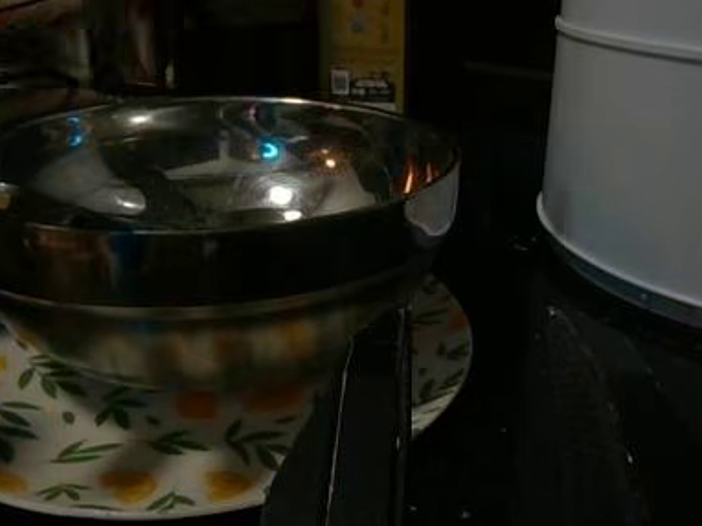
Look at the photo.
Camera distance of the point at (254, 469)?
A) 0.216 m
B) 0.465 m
A) 0.216 m
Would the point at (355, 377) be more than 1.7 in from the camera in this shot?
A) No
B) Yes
B) Yes
